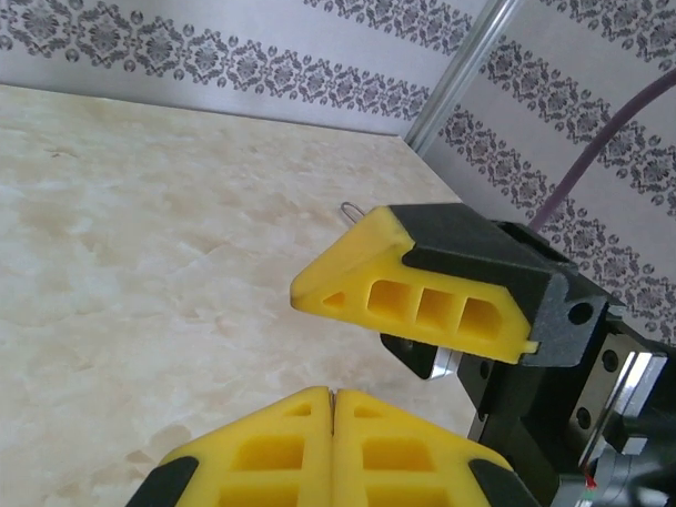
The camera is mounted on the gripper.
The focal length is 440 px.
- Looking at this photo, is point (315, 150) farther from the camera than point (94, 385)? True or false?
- True.
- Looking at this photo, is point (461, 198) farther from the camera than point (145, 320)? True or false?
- True.
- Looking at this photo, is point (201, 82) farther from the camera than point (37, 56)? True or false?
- True.
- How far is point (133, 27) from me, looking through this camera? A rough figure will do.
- 48cm.
